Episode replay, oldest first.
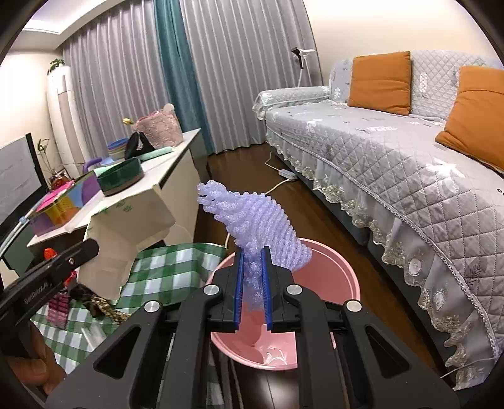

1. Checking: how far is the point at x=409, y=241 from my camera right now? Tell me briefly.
The depth is 32.3 cm.
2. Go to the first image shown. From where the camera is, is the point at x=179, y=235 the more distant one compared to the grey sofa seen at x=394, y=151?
yes
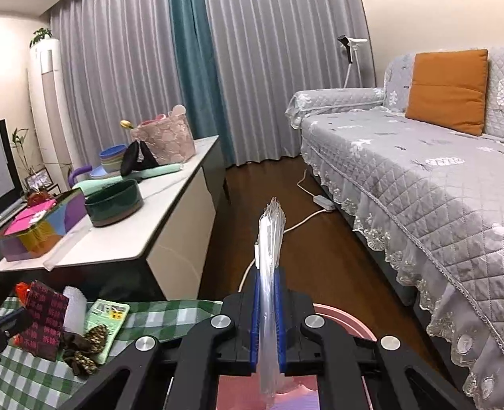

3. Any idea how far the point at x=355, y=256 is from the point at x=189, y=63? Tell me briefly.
The distance is about 188.5 cm.
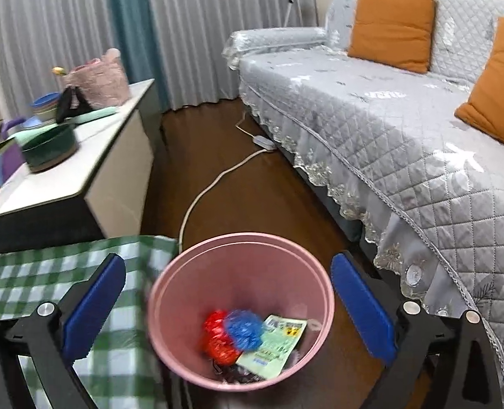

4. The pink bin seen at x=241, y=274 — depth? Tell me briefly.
44.9 cm from the camera.
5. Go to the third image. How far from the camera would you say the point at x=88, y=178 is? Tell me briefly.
It's about 35.1 cm away.
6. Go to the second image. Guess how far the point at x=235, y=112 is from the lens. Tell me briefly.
The point at x=235, y=112 sits about 203.9 cm away.
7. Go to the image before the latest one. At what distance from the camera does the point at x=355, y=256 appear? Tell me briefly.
Maybe 84.2 cm.
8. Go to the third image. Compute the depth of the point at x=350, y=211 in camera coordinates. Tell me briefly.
58.7 cm.
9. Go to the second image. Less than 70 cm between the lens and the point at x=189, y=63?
no
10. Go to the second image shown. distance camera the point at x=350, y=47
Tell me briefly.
Maybe 158.7 cm.
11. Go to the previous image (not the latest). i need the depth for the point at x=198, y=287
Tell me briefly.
The point at x=198, y=287 sits about 59.1 cm away.
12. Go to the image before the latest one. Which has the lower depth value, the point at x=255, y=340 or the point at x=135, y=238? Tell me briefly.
The point at x=255, y=340, I think.
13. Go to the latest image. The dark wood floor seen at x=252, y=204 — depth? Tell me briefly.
Maybe 92.9 cm.
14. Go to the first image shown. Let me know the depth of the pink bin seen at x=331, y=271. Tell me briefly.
Around 32.1 cm.
